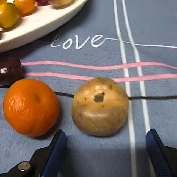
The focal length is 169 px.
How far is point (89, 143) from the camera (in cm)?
12.3
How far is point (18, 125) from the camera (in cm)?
10.4
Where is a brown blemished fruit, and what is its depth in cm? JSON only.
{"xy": [99, 106], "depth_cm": 11.5}
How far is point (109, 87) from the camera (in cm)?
12.2
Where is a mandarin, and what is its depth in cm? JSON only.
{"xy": [30, 106], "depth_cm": 10.4}
